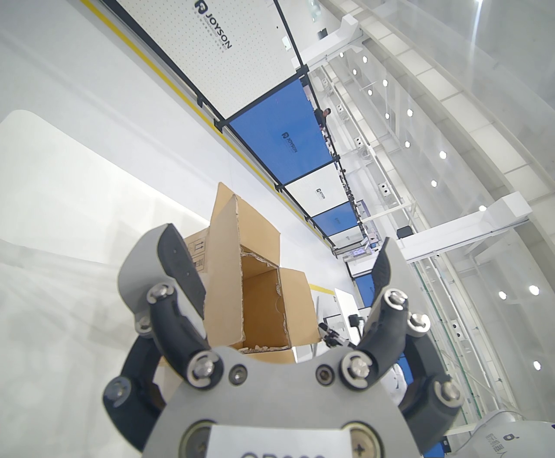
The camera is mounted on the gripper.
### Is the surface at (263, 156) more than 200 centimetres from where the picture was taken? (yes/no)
yes

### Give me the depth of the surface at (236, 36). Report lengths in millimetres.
About 1725 millimetres.

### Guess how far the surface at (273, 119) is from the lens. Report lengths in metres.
Close to 2.491 metres.

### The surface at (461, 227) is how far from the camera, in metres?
Around 4.855 metres.

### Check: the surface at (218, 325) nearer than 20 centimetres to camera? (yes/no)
no

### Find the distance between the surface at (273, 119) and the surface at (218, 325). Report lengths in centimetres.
Roughly 265.7 centimetres.

